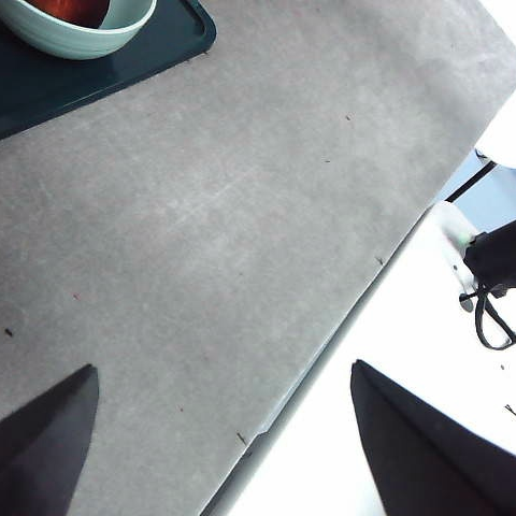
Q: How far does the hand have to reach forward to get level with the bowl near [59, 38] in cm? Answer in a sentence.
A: Depth-wise, along the approach, the bowl lies in front of the fingers by 23.7 centimetres.
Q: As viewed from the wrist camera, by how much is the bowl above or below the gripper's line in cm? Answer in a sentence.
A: Viewed through the wrist-mounted camera, the bowl is displaced vertically from the gripper's boresight by 9.3 centimetres up.
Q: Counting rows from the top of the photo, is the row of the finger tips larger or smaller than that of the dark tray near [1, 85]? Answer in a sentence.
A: The row number is larger for the finger tips.
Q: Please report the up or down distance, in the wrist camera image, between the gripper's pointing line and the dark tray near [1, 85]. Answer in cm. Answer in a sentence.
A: Relative to where the jaws point in the wrist view, the dark tray is 6.5 centimetres up.
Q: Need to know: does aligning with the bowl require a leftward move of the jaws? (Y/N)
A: Y
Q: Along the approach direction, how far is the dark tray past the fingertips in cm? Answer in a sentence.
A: To be level with the dark tray, the gripper must still advance 24.3 centimetres.
